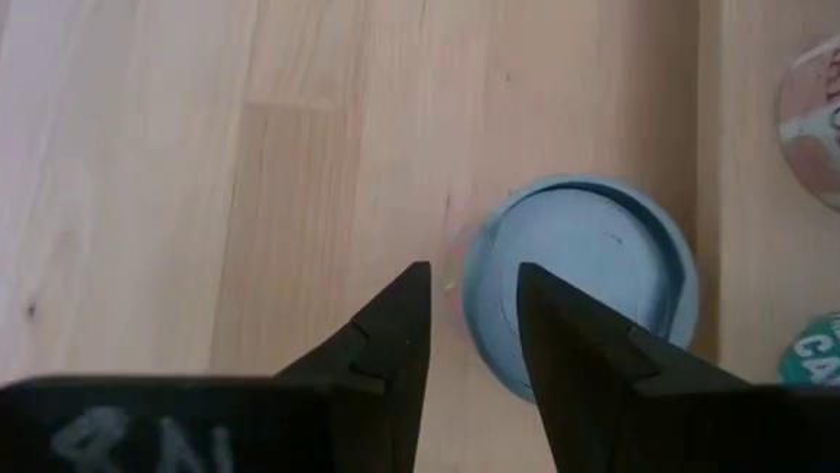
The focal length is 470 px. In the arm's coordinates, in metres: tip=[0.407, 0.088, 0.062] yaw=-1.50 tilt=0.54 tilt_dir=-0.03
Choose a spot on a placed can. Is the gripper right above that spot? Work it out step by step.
Placed can: pixel (836, 91)
Where the gripper would land: (446, 293)
Offset right in the picture ≈ 0.104 m
Offset up in the picture ≈ 0.055 m
Picture right, in the arm's axes = (cos(yaw), sin(yaw)) = (cos(-1.50), sin(-1.50)) = (0.071, -0.997)
Picture up, in the arm's axes = (-sin(yaw), cos(yaw)) = (0.997, 0.071)
Move = offset right × picture right + offset up × picture up = 0.104 × (0.071, -0.997) + 0.055 × (0.997, 0.071) = (0.062, -0.100) m
Goal = tip + move = (0.407, 0.088) + (0.062, -0.100) = (0.469, -0.012) m
Distance to move = √(0.062² + (-0.100)²) = 0.118 m
Lined up (within 0.02 m)? 0.118 ≥ 0.02, so no
